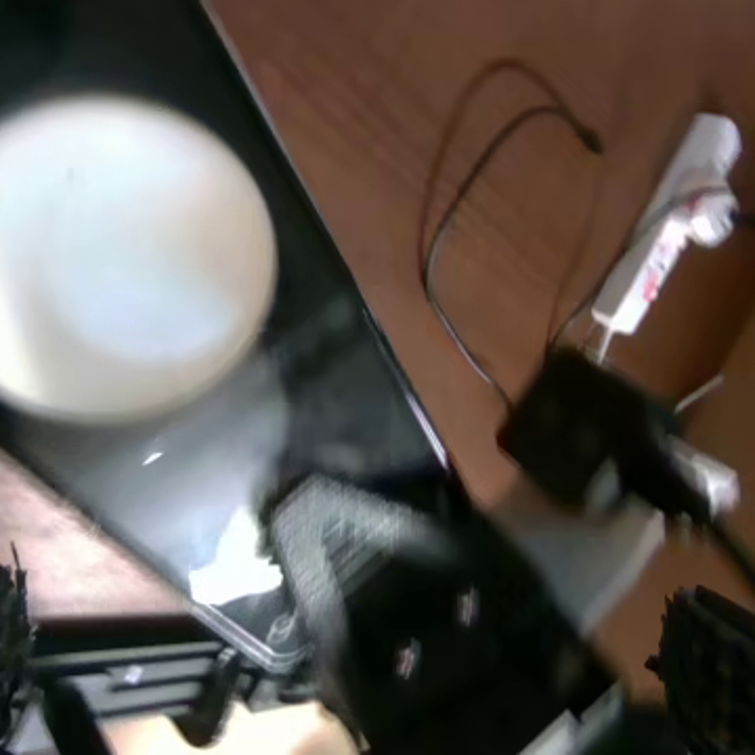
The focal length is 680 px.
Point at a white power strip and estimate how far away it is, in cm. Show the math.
Position in the image: (688, 210)
Edges: (625, 334), (737, 128)
Size in pixels = √((737 − 625)² + (334 − 128)²) = 234 px
Actual size ≈ 20.8 cm
Depth = focal length × actual size / size in pixels = 680 × 20.8 / 234 = 60.4 cm
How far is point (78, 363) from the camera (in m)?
0.12
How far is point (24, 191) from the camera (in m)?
0.10
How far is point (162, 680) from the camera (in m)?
0.44
